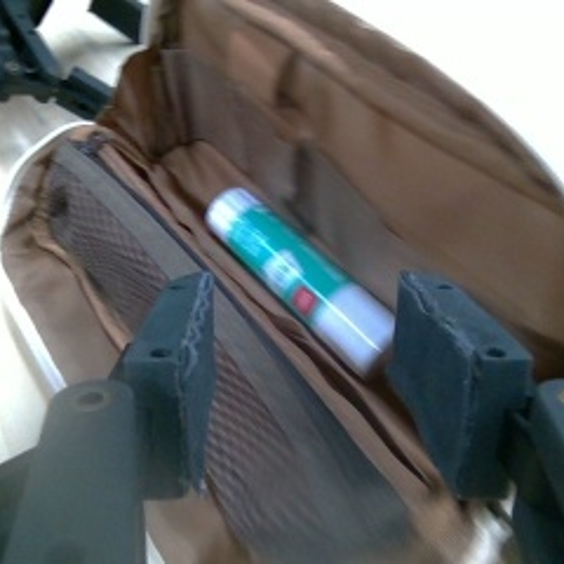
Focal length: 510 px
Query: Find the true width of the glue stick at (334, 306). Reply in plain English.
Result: 0.9 inches or so.
